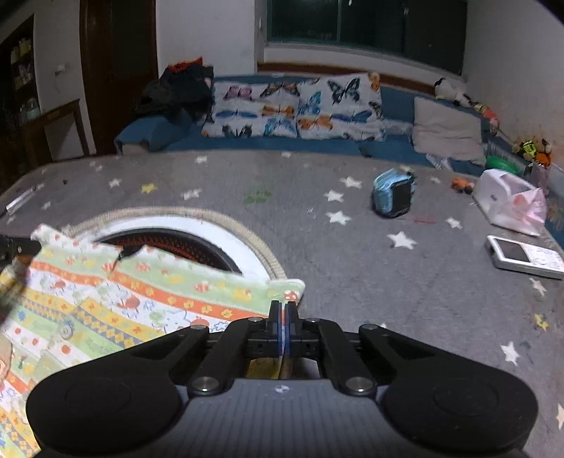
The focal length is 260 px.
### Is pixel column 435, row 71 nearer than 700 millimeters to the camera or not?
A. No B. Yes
A. No

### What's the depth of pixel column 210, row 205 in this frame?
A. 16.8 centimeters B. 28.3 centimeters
B. 28.3 centimeters

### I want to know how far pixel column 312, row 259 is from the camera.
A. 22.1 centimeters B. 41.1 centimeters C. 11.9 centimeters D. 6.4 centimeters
A. 22.1 centimeters

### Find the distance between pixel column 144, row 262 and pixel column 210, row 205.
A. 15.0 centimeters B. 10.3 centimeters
B. 10.3 centimeters

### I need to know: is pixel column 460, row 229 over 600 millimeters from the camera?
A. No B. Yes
A. No

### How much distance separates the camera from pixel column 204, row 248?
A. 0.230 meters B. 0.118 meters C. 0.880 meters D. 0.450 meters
A. 0.230 meters

